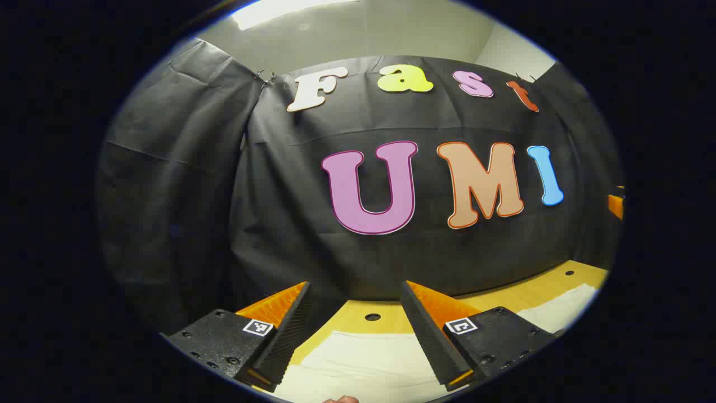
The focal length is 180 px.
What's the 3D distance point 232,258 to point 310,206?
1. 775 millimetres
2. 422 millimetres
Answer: 2
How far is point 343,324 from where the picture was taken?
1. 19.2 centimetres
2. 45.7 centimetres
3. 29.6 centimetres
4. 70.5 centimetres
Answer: 2
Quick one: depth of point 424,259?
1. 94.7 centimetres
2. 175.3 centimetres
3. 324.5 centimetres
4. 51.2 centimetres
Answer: 4
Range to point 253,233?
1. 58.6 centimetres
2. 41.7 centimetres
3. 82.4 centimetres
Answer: 1
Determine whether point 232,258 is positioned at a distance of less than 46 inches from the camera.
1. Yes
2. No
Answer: 1
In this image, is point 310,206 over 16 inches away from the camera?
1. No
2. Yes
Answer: 2
